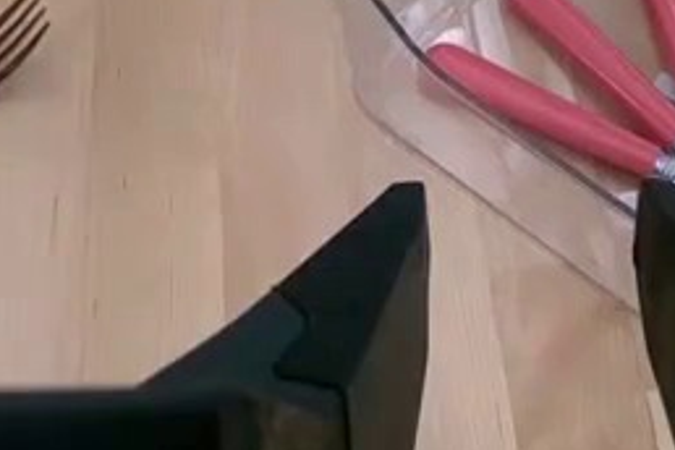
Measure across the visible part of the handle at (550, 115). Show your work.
True span ≈ 9.9 cm
Opposite edges: (426, 52), (657, 169)
Span in pixels = sqrt((657 - 426)^2 + (169 - 52)^2) = 259 px
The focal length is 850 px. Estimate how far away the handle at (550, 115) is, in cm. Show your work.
Depth = focal length * true span / span in pixels = 850 * 9.9 / 259 = 32.5 cm
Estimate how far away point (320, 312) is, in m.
0.072
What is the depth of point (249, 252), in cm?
30.1
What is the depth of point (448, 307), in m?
0.299
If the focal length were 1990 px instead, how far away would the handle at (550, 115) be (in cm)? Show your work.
Depth = focal length * true span / span in pixels = 1990 * 9.9 / 259 = 76.1 cm
